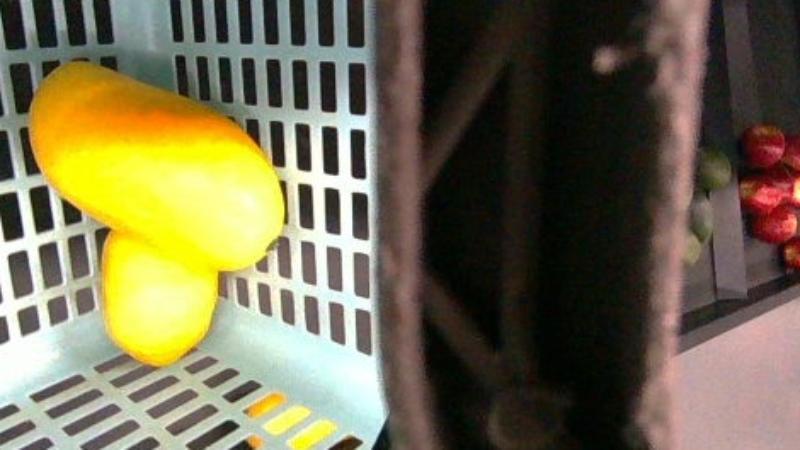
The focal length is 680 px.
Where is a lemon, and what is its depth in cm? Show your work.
Pixel: (159, 297)
Opposite edges: (102, 284), (207, 328)
Size in the image = √((207 - 102)² + (328 - 284)²) = 114 px
Physical size ≈ 5.1 cm
Distance = focal length · physical size / size in the image = 680 · 5.1 / 114 = 30.4 cm
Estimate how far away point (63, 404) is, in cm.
28.9
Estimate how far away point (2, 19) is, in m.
0.272
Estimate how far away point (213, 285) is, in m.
0.317
